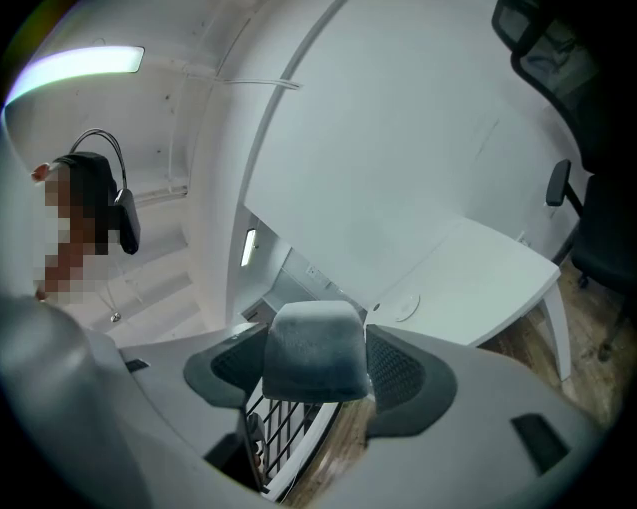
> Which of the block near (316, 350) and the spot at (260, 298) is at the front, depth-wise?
block near (316, 350)
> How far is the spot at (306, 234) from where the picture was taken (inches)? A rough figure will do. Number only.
43
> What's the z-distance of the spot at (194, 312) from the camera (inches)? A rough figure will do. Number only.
175
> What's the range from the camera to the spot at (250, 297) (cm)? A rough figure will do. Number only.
508
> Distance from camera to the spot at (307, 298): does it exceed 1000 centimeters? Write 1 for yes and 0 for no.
0
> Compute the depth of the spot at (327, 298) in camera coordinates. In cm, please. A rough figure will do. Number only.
452
